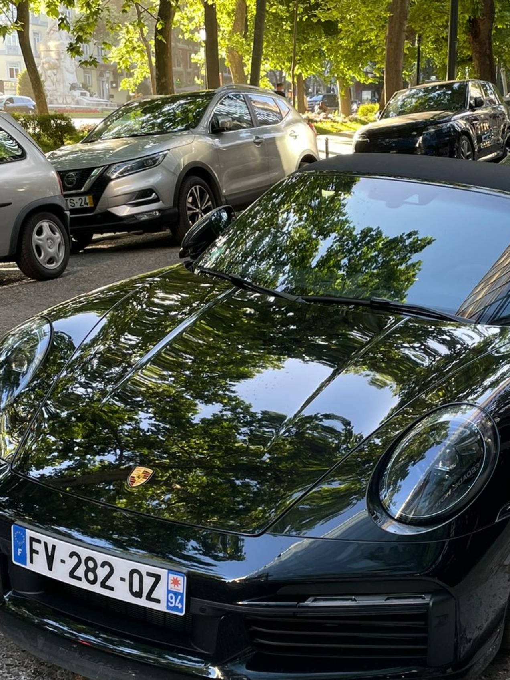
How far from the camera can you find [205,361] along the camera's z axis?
3.30m

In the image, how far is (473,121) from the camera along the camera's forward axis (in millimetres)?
16889

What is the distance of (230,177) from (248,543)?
9951mm

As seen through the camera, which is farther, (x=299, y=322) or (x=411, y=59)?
(x=411, y=59)

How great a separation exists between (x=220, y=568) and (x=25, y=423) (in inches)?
36.9

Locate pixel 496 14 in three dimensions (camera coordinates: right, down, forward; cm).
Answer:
(838, -1119, 3600)

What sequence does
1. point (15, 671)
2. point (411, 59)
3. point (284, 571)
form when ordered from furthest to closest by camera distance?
point (411, 59)
point (15, 671)
point (284, 571)

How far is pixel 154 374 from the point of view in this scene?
3.24m

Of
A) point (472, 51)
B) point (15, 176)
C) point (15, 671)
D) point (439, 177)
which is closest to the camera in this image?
point (15, 671)

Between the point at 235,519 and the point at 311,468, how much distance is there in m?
0.27

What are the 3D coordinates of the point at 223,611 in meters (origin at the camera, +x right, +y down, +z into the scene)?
(-0.08, 0.66, 2.46)

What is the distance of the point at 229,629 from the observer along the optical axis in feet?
8.15

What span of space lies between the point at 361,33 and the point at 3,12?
17114 millimetres

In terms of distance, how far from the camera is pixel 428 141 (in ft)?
52.3

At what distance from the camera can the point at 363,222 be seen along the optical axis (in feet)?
13.2

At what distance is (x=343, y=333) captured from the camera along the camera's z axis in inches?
135

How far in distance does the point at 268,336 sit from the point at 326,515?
3.33 feet

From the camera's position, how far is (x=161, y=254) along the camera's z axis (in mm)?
11489

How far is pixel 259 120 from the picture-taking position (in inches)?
510

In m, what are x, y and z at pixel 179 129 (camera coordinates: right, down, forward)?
(-0.85, -2.39, 12.06)

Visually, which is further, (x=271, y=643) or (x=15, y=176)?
(x=15, y=176)

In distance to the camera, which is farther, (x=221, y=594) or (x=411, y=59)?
(x=411, y=59)

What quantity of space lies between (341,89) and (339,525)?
55.2 metres
